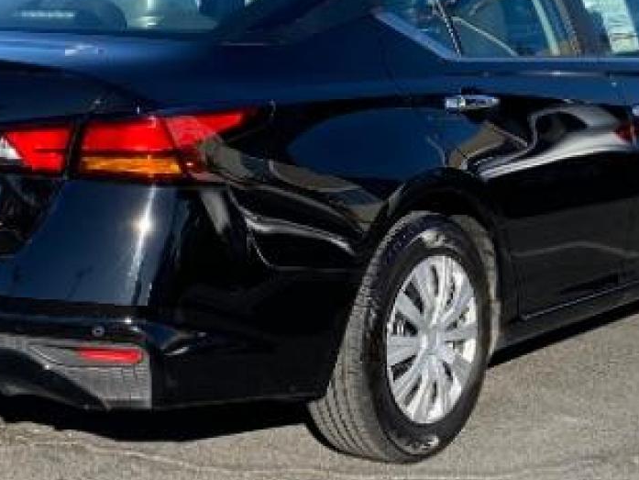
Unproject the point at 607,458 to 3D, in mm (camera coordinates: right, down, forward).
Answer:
(863, 654, 4834)

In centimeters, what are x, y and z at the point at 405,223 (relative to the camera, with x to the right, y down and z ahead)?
(25, -5, 460)

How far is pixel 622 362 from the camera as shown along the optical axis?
5941mm

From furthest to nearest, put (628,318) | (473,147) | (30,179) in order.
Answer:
(628,318) → (473,147) → (30,179)

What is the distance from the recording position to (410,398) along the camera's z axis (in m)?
4.69

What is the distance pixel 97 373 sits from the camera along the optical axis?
4041 mm

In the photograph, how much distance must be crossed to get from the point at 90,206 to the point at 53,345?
360 mm

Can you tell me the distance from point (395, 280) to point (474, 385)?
1.92ft

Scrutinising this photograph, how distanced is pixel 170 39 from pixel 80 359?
968 mm

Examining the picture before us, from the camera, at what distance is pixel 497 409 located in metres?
5.31

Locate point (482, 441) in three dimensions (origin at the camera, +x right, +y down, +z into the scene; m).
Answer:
(0.50, 0.62, 4.98)

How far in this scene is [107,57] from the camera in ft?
13.8

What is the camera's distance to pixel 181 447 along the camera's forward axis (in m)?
4.88

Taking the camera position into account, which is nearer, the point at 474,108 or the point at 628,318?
the point at 474,108

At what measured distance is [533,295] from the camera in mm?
5205

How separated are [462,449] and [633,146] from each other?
1.37 m

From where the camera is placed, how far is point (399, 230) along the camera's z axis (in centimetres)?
458

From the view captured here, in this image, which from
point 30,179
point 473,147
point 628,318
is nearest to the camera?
point 30,179

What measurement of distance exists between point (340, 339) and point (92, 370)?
74 centimetres

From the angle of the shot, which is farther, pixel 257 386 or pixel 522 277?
pixel 522 277

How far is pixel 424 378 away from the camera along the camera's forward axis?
15.5 ft

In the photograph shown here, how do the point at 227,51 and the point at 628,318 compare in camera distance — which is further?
the point at 628,318

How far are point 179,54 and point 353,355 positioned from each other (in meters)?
0.96
